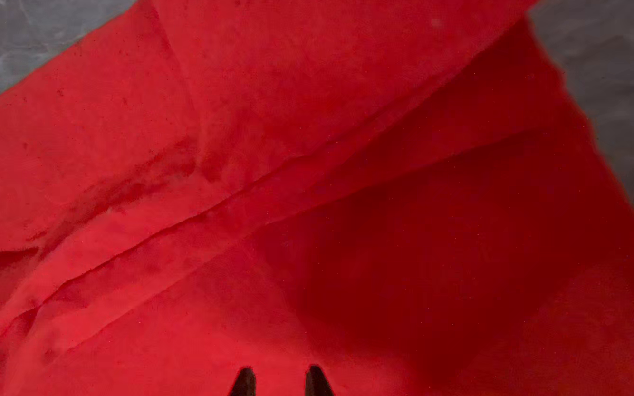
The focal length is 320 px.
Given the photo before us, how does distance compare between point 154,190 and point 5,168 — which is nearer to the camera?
point 154,190

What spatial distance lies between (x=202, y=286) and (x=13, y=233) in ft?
0.292

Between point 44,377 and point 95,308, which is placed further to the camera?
point 44,377

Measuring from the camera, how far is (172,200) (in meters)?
0.102

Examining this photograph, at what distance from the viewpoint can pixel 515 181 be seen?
11.6cm

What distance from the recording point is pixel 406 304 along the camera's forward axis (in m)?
0.116

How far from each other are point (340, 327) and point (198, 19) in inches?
4.78

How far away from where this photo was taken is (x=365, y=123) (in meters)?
0.108

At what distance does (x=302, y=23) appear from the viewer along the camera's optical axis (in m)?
0.116

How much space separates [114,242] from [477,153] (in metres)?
0.128

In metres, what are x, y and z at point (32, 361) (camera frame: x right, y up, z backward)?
(-0.105, -0.057, -0.104)

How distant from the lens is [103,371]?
122 mm

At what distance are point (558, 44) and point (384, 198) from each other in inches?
2.92

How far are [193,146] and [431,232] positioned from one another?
0.089 m

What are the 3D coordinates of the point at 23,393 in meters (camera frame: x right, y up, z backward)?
(-0.131, -0.082, -0.124)

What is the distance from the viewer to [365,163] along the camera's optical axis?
4.44 inches

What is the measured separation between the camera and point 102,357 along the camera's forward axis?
122mm

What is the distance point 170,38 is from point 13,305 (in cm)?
11.2

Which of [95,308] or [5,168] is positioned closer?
[95,308]

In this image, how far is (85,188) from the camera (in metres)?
0.121

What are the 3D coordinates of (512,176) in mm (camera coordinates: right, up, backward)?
(63, 7, -116)
